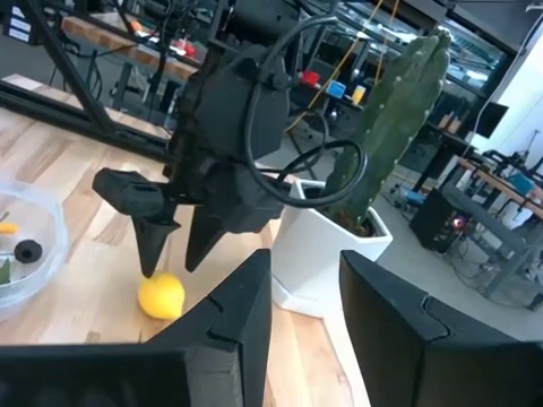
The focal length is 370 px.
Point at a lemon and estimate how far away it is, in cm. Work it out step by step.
Position in the image: (161, 296)
Opposite edges: (137, 296), (184, 296)
Apparent size = 184 - 137 = 47 px
Real size ≈ 4.6 cm
Distance = focal length · real size / apparent size = 370 · 4.6 / 47 = 36.2 cm
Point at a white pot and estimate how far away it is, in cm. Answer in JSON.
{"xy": [315, 260], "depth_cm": 44.8}
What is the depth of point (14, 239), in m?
0.378
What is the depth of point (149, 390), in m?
0.035
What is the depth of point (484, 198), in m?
3.563
